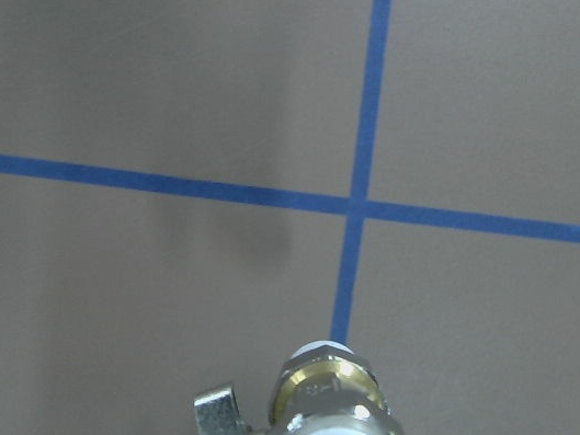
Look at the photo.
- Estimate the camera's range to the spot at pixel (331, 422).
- 15.3cm or so.
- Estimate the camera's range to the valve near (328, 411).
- 15.9cm or so.
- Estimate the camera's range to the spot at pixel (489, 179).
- 28.9cm or so.
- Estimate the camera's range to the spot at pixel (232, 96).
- 29.6cm or so.
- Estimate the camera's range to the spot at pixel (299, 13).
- 28.8cm or so.
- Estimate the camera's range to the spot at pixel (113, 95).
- 30.1cm or so.
